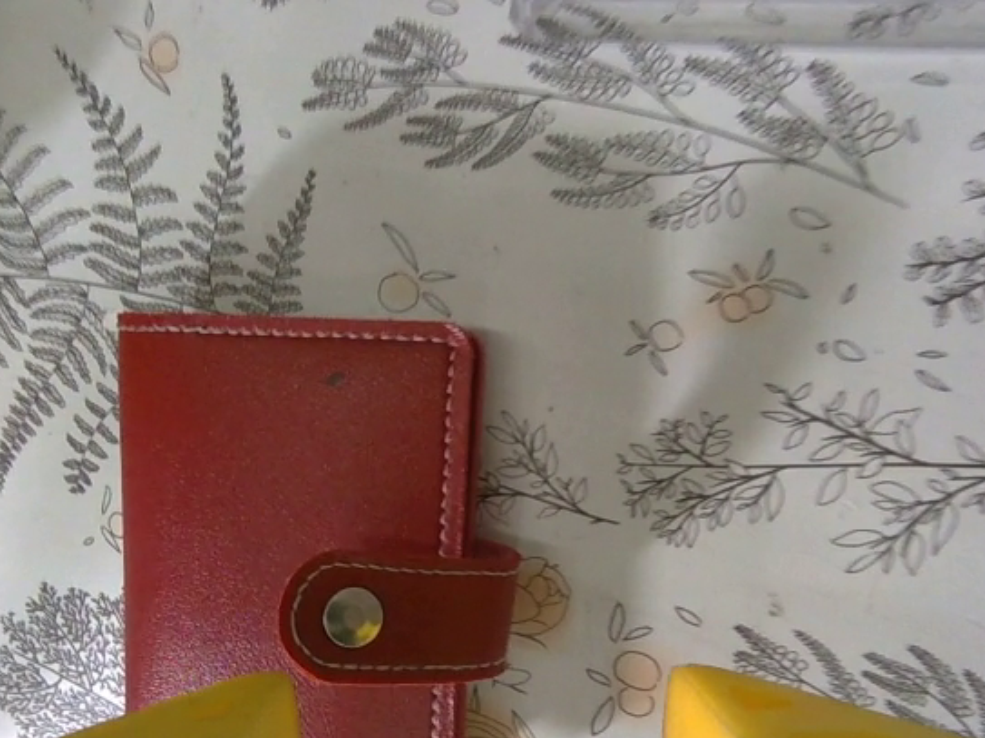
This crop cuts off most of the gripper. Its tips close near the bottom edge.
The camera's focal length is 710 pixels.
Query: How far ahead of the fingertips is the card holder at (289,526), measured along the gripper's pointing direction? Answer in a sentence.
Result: The along-axis distance from the fingertips to the card holder at (289,526) works out to 44 mm.
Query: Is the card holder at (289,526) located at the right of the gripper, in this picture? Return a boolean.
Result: false
